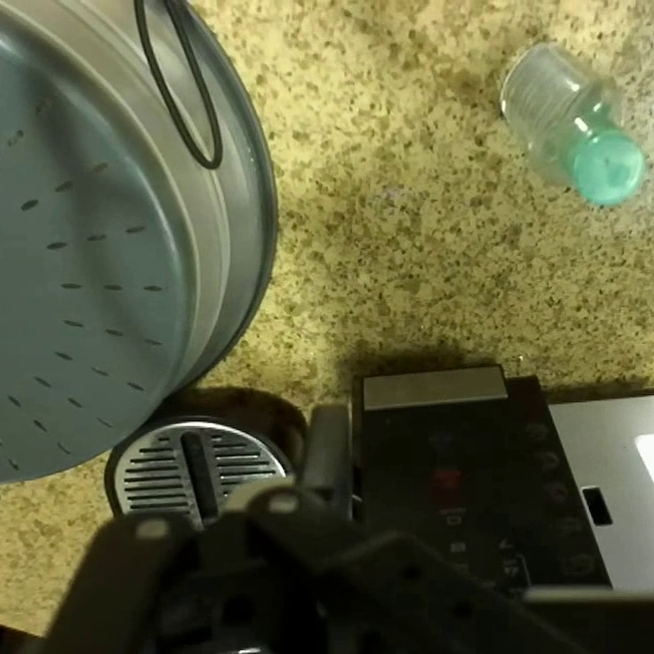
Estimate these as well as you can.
Operator: What's the distance to the control panel located at (462, 461) from the camera position? [meters] A rough figure will do. Return JSON.
Robot: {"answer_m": 0.33}
Operator: Please compute the straight-line distance between the green cap located at (609, 169) and the control panel located at (462, 461). [meters] A rough figure will do. Return JSON.
Robot: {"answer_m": 0.15}
